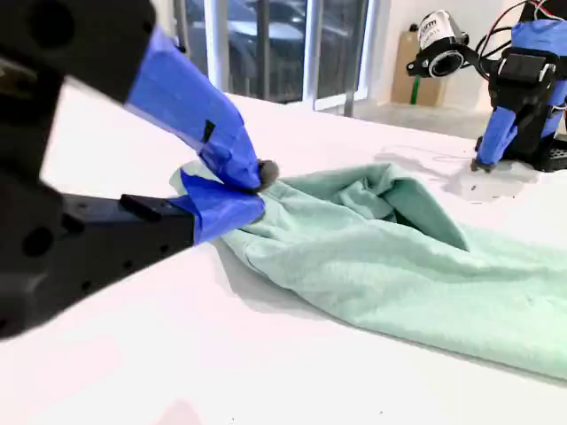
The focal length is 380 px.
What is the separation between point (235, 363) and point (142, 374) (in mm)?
35

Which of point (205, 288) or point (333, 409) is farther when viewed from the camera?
point (205, 288)

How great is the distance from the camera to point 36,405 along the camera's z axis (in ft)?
0.439

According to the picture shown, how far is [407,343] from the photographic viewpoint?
0.578 ft

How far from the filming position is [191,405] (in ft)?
0.454

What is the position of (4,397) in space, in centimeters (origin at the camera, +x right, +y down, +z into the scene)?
(-10.3, 7.4, 13.6)

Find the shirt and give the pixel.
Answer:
[390, 257]

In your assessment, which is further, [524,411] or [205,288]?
[205,288]

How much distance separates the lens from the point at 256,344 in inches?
6.61

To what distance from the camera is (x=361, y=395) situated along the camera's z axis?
14.8cm

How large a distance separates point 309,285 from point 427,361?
0.063 m

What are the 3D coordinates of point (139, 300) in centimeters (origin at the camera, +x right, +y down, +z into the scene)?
(-8.0, 5.2, 19.0)

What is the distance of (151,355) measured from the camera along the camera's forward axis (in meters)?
0.158

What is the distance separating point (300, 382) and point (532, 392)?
9.3 cm

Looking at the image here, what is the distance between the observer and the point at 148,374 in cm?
14.9

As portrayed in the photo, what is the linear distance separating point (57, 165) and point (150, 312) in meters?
0.265

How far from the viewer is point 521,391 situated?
0.156 m
